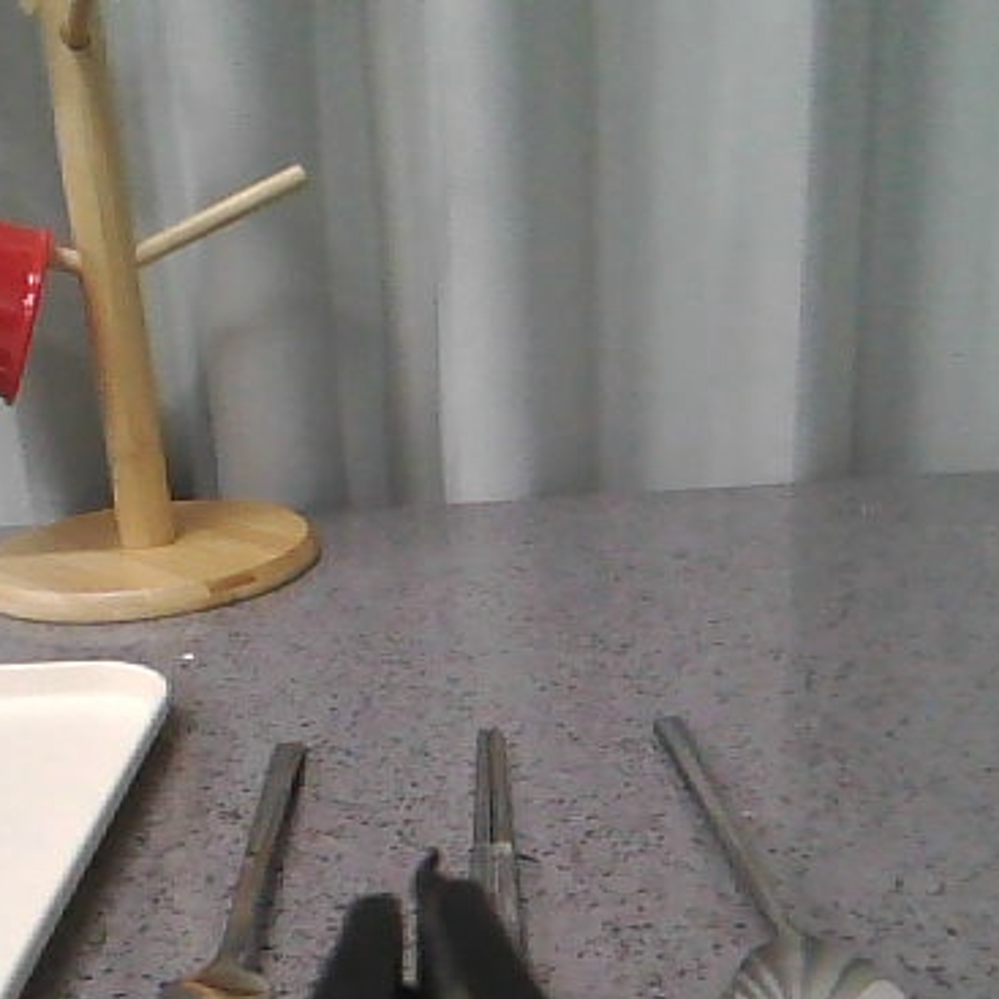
**Right or left: which direction should I push the fork @ (x=243, y=902) to close its gap with the photo's centre line?
A. right B. left**
A

**If you reflected this image in a mirror held along its side edge, would the reflection show the fork @ (x=243, y=902) to the left or right of the chopsticks @ (x=488, y=807)?
A. right B. left**
A

